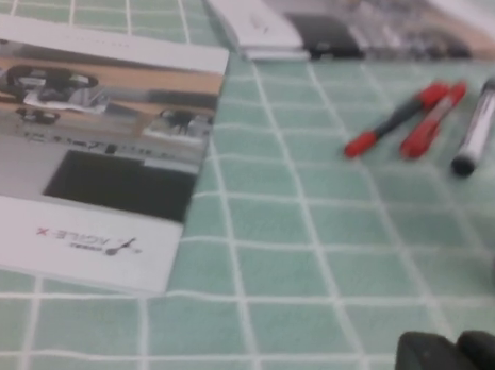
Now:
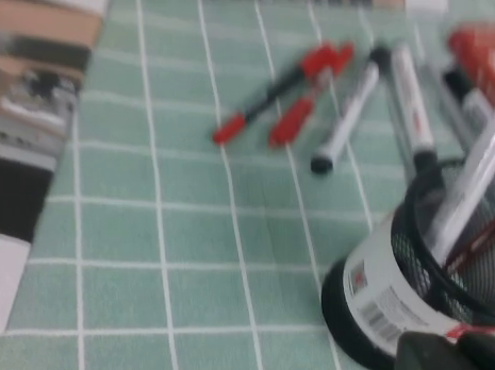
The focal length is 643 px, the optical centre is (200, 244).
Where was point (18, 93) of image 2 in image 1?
[158, 124]
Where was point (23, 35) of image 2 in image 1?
[158, 90]
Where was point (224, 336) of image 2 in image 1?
[396, 303]
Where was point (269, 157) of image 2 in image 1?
[405, 166]
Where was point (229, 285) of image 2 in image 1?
[390, 261]
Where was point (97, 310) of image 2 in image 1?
[255, 281]
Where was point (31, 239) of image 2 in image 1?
[183, 222]
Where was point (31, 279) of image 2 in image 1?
[185, 253]
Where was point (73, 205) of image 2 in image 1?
[220, 199]
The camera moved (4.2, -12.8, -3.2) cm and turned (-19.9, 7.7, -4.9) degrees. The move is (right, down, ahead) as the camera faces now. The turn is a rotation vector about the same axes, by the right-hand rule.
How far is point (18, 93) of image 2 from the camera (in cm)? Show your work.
Same point in image 1: (158, 124)
Lens distortion: small
Without the rotation = (158, 124) rotated by (19.9, -7.7, 4.9) degrees = (80, -147)
Parallax in y = -147 - 93 = -240 px
Pixels from centre = -147 - 244 = -391 px
Depth = (focal length * move down - pixels from centre * move ahead) / parallax = (643 * (-12.8) - (-391) * (-3.2)) / (-240) = (-8230.4 - 1251.2) / (-240) = -9481.6 / (-240) = 39.5 cm
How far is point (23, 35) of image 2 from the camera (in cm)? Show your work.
Same point in image 1: (158, 90)
Lens distortion: small
Without the rotation = (158, 90) rotated by (19.9, -7.7, 4.9) degrees = (81, -193)
Parallax in y = -193 - 35 = -228 px
Pixels from centre = -193 - 244 = -437 px
Depth = (focal length * move down - pixels from centre * move ahead) / parallax = (643 * (-12.8) - (-437) * (-3.2)) / (-228) = (-8230.4 - 1398.4) / (-228) = -9628.8 / (-228) = 42.2 cm
